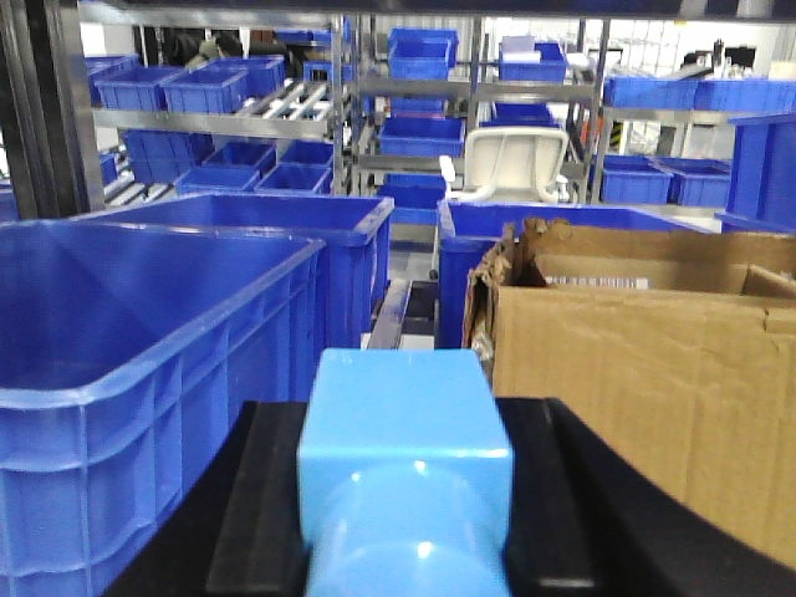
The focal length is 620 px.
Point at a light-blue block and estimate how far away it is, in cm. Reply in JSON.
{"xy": [407, 457], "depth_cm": 8.5}
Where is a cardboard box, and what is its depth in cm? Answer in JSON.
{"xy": [678, 370], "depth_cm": 32.3}
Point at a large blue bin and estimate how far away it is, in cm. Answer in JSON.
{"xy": [366, 251], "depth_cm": 67.9}
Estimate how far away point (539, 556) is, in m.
0.078
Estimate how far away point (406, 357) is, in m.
0.108
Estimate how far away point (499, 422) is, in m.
0.092
